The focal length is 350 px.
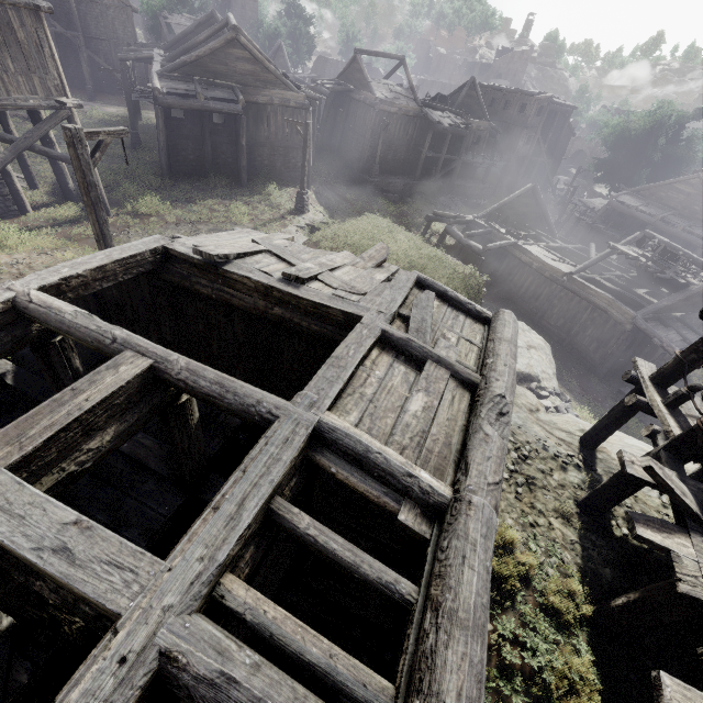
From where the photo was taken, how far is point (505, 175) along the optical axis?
135ft

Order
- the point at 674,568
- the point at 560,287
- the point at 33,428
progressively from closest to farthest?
the point at 33,428
the point at 674,568
the point at 560,287

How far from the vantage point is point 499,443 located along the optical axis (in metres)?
4.39

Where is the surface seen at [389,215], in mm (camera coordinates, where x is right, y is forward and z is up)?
(3374, 31297, 12079)

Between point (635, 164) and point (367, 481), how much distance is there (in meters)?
55.2

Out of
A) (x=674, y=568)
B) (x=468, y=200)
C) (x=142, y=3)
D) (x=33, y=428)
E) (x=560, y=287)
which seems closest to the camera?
(x=33, y=428)

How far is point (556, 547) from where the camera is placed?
7.11 metres

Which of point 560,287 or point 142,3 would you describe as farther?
point 142,3

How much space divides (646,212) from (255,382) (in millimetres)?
39432

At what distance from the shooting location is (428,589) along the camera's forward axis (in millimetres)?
3213

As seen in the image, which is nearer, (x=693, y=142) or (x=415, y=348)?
(x=415, y=348)

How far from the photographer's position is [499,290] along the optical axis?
84.7 ft

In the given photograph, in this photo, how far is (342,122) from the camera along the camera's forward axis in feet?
114

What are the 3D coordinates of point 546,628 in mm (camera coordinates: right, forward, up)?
(3335, 6012, -4744)

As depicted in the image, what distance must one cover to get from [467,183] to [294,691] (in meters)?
43.0

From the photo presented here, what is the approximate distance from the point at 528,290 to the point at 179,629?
2588cm

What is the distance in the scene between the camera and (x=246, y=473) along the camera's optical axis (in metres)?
3.37

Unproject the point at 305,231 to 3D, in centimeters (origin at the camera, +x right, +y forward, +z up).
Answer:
(-268, 2067, 707)

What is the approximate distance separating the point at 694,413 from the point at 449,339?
569 centimetres

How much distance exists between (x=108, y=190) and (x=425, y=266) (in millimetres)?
17903

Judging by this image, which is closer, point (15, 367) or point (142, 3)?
point (15, 367)

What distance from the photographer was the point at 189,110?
21.8 m

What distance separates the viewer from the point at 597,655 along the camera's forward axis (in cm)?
584
